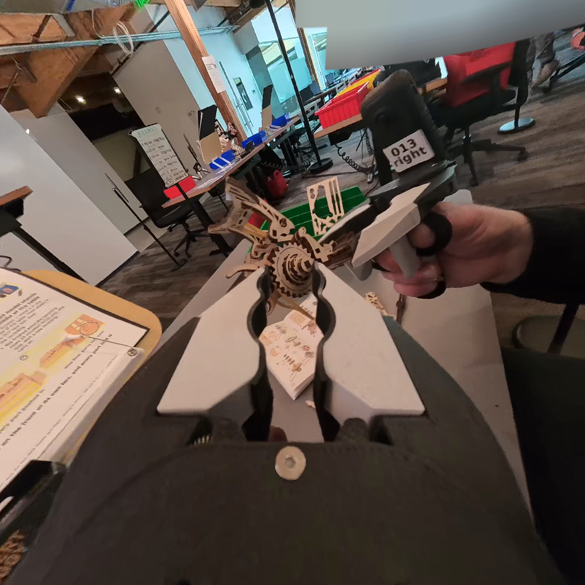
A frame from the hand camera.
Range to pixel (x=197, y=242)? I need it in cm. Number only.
359

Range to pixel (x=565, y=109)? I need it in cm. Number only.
207

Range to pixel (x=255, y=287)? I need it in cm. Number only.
11

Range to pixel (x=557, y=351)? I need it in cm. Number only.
84

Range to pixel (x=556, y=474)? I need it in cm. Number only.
22

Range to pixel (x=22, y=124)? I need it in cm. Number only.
486

